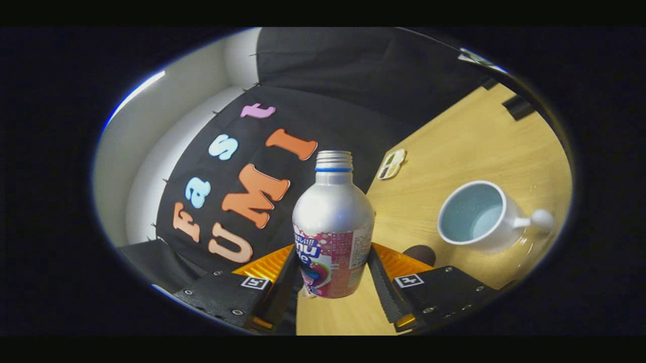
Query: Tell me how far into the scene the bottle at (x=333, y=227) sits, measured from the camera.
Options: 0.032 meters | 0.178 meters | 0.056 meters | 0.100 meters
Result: 0.100 meters
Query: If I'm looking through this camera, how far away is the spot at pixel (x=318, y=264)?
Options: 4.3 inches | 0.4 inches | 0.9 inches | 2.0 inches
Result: 4.3 inches
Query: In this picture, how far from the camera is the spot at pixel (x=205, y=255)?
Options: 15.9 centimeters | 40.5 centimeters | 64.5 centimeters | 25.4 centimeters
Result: 64.5 centimeters
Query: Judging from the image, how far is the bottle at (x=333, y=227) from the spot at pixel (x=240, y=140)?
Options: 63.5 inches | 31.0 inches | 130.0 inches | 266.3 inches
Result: 31.0 inches
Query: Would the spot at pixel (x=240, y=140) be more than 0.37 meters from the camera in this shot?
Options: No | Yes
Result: Yes
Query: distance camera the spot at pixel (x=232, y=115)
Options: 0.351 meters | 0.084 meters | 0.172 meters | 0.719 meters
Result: 0.719 meters
